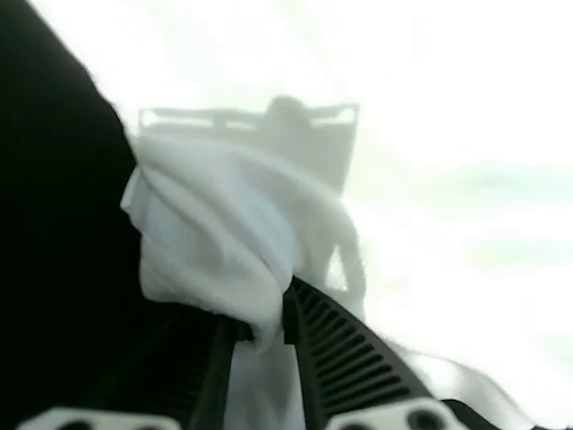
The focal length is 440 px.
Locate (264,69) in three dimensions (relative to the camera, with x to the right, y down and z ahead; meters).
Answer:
(-0.006, -0.039, 0.121)

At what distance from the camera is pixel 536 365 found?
0.537 ft

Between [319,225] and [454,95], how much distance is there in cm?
5.4

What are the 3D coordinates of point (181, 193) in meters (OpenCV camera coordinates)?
(-0.030, -0.006, 0.127)

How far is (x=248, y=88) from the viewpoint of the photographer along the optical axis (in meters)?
0.123

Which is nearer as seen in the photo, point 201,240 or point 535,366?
point 201,240

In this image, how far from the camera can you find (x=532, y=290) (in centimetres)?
15.2

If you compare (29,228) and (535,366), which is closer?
(29,228)

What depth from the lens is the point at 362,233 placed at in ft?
0.470

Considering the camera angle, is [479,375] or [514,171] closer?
[514,171]

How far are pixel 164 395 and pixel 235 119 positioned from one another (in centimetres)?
7.3

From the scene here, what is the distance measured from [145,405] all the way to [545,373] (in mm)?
146

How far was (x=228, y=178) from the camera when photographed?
0.128 meters

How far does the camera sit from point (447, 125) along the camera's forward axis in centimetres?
12.9

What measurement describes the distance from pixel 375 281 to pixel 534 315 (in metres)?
0.057

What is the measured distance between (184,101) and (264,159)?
0.027m

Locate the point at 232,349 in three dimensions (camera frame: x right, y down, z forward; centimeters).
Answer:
(-1.5, 3.7, 12.1)

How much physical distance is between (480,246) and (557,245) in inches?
0.94

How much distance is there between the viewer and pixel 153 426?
0.080 m

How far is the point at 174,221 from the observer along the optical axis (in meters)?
0.130

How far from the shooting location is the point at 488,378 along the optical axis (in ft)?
0.546
